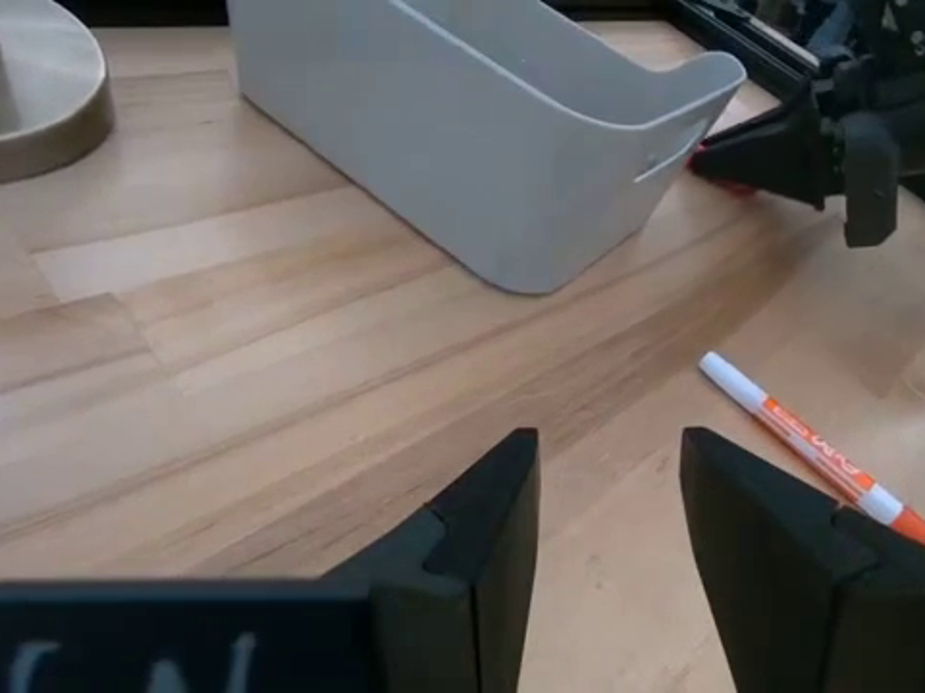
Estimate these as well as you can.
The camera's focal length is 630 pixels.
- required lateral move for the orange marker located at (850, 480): right
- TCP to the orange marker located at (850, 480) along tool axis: 0.103 m
